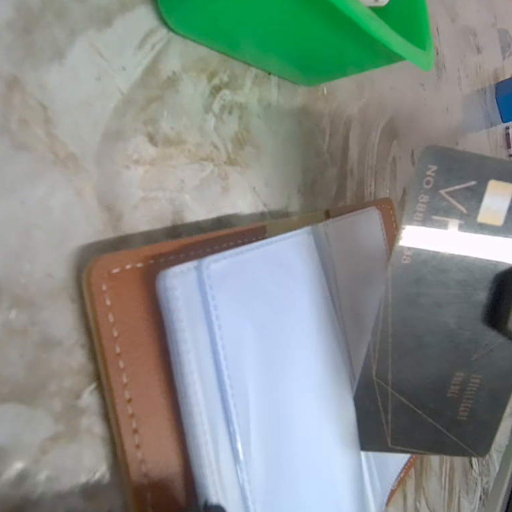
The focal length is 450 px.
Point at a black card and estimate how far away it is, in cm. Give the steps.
Location: (489, 211)
Edge pixels: (429, 453), (505, 160)
Size in pixels = √((505 − 429)² + (453 − 160)²) = 303 px
True size ≈ 8.4 cm
Distance = focal length × true size ÷ size in pixels = 450 × 8.4 ÷ 303 = 12.5 cm
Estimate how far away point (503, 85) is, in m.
0.464
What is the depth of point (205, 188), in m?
0.121
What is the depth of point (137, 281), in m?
0.093
